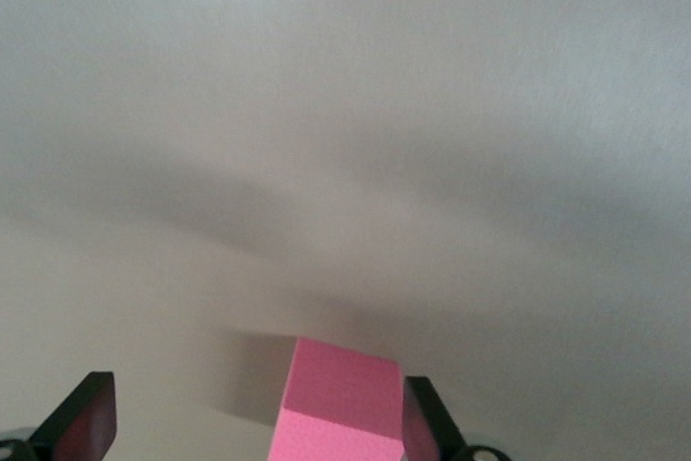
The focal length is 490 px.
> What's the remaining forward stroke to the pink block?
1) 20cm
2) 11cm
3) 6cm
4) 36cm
3
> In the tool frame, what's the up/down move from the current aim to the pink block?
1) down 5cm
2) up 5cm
1
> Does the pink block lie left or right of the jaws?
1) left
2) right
2
